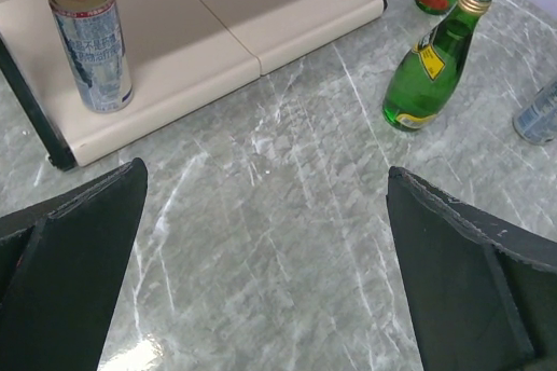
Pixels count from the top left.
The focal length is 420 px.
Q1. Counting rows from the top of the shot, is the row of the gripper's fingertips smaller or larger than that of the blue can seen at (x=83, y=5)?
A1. larger

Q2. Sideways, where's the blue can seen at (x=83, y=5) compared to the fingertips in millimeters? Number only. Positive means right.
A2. -157

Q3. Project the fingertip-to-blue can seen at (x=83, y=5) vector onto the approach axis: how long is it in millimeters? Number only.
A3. 206

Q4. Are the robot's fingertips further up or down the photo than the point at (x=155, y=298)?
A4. up

